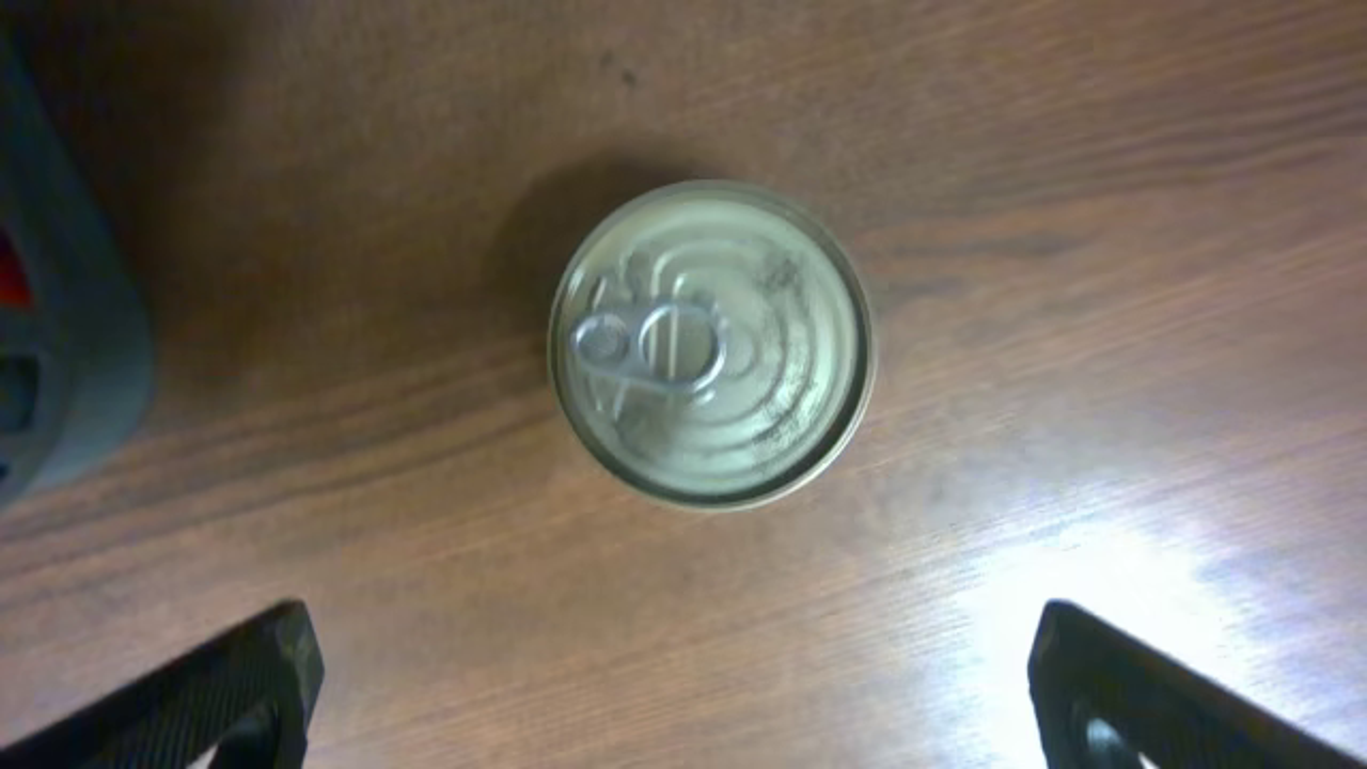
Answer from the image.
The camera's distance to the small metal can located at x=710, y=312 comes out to 165mm.
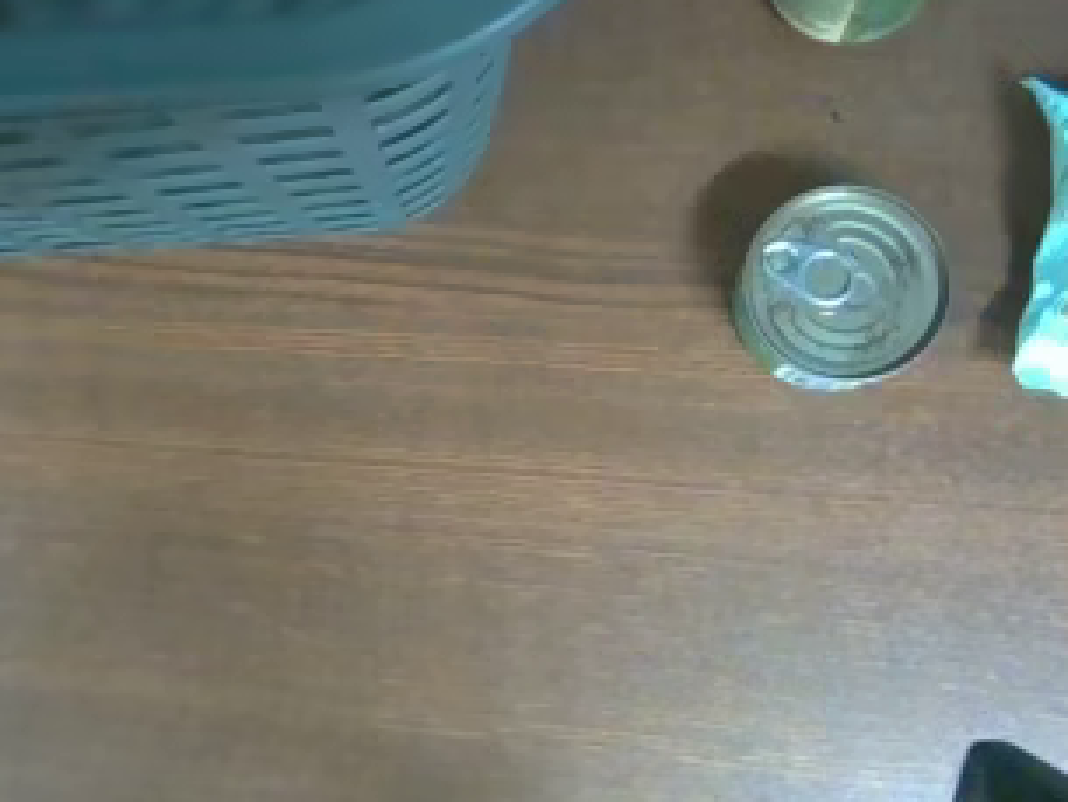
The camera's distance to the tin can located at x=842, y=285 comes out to 430mm.
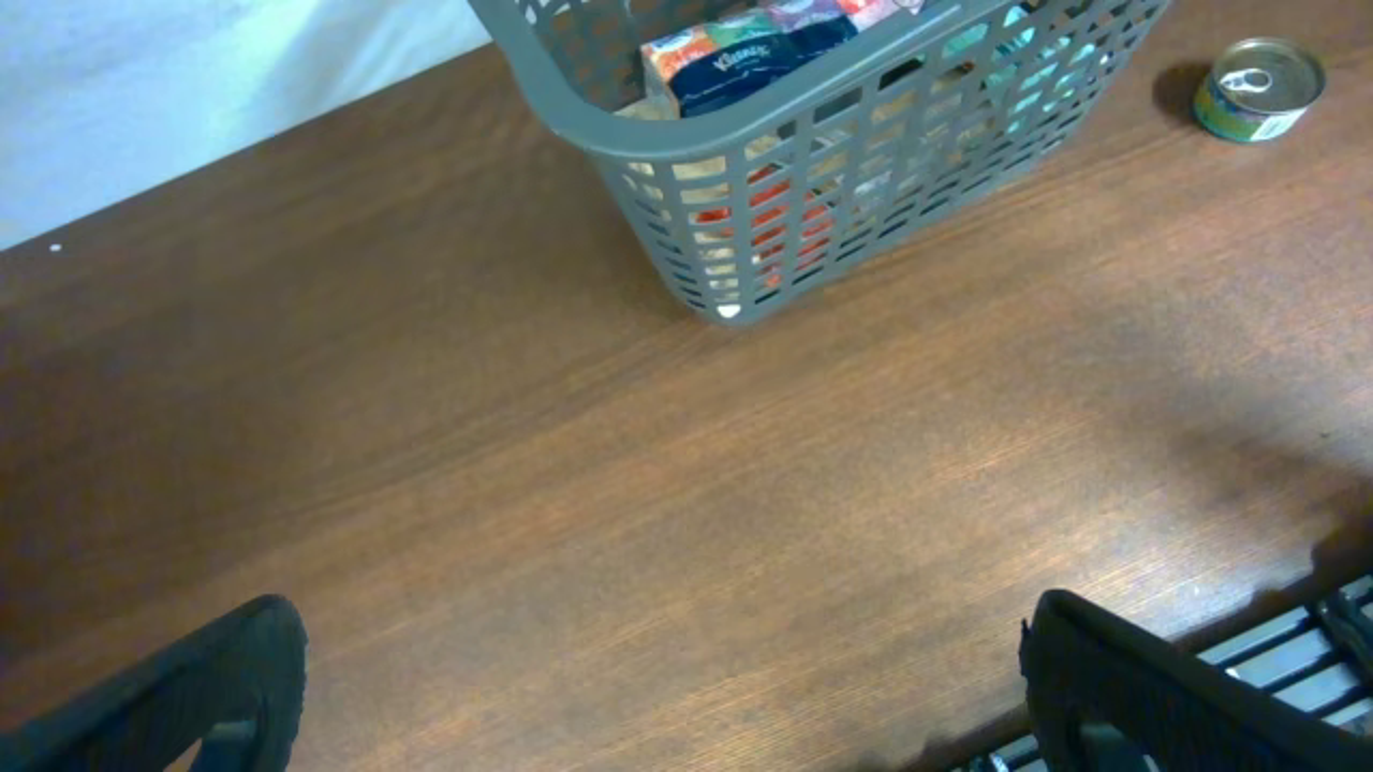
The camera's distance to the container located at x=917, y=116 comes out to 371mm.
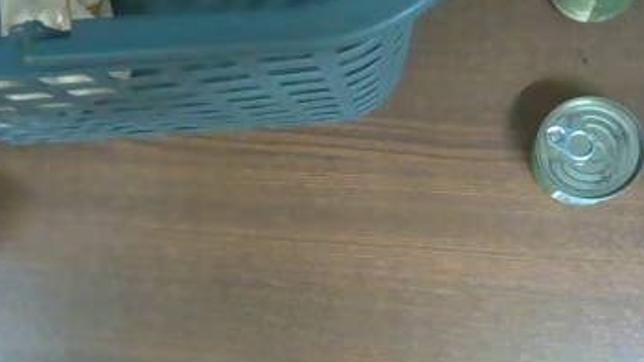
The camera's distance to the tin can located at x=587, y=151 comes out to 429mm.
